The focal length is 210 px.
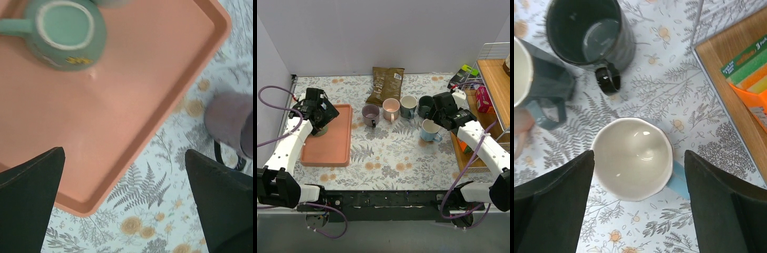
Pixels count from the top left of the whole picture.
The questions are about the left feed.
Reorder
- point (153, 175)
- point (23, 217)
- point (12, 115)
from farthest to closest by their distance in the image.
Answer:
point (153, 175) → point (12, 115) → point (23, 217)

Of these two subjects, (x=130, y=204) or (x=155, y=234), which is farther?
(x=155, y=234)

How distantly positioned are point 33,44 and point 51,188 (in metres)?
0.14

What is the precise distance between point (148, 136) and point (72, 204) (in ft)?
0.50

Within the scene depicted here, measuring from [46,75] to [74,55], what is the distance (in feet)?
0.23

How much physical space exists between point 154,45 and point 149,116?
98 millimetres

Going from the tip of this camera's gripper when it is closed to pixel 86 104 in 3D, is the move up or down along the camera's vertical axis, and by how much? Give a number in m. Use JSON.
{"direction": "up", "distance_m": 0.048}

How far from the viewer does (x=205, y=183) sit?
0.11 m

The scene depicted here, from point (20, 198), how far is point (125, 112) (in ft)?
0.70

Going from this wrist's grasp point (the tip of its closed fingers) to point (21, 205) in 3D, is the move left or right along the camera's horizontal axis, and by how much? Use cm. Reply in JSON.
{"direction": "left", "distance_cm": 4.5}

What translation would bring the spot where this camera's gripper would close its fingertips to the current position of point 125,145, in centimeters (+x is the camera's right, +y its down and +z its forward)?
(0.0, 0.9, 15.8)

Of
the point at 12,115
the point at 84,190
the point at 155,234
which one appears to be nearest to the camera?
the point at 12,115

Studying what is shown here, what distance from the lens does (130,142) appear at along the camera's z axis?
0.31 meters

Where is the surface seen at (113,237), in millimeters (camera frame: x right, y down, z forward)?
(-24, 204, 374)

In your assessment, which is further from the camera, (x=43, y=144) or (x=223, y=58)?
(x=223, y=58)

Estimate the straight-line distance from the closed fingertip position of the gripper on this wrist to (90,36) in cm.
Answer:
11.7

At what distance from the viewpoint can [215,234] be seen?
10.0cm

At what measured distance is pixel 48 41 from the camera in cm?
18.6

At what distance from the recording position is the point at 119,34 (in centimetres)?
26.0

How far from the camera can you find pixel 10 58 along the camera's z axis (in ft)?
0.78

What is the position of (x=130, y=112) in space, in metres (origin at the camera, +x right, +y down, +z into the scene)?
(0.006, -0.019, 0.294)

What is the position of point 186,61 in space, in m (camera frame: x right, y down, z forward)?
(0.085, -0.091, 0.293)

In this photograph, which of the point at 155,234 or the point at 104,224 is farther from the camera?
the point at 155,234

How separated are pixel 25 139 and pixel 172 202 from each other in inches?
10.89

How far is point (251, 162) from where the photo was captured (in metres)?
0.41

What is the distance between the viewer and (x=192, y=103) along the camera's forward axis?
0.33 m

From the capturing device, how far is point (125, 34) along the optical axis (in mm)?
262
